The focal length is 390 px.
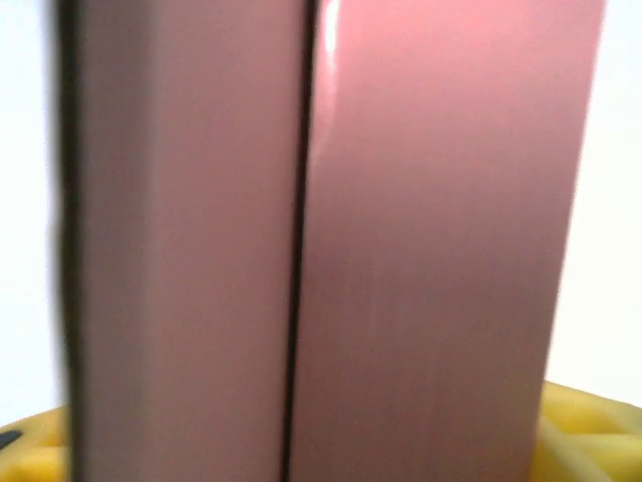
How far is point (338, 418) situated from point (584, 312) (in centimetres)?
16.5

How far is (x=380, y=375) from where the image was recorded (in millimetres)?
54

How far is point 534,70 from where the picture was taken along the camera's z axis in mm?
50

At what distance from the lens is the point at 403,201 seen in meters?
0.052

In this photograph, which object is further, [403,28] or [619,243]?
[619,243]

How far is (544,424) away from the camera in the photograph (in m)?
0.062

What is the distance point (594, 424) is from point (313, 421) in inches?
2.00

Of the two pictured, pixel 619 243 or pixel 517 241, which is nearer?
pixel 517 241

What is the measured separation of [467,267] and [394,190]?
0.048 feet

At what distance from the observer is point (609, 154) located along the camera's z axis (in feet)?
0.575

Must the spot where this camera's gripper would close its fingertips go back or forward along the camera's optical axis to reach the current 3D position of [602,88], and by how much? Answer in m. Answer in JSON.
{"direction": "forward", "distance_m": 0.088}

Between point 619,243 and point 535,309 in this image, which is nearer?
point 535,309

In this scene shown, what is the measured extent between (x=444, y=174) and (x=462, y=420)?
0.035 meters

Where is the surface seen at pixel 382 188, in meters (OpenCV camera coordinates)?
(0.008, -0.007, 0.051)

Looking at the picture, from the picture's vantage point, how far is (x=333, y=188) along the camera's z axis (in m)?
0.051

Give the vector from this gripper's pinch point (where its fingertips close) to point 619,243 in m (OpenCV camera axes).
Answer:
(0.128, -0.033, 0.075)

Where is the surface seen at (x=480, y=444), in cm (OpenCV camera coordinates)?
(2.4, 3.0, 5.7)

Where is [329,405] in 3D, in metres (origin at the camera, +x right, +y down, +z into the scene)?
(0.002, 0.023, 0.055)

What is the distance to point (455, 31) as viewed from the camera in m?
0.049

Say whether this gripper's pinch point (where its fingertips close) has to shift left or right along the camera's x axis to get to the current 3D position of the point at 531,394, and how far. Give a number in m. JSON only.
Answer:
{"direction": "right", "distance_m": 0.029}

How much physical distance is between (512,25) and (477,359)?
0.146 feet

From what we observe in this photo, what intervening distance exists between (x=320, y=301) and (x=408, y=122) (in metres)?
0.026

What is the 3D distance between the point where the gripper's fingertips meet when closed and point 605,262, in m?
0.148

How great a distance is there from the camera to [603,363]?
16.5 centimetres

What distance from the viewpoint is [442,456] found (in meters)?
0.057
